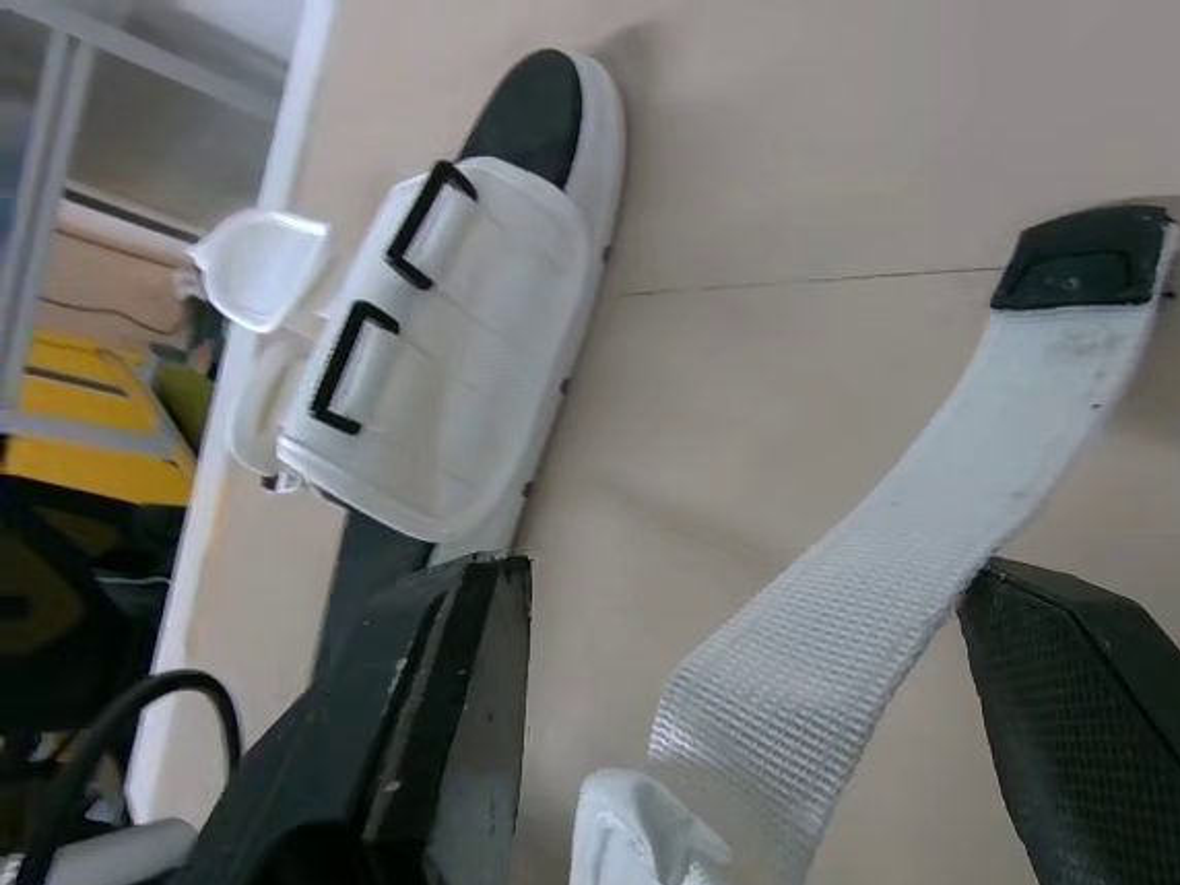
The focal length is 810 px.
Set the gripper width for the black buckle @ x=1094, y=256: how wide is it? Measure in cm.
2.4cm

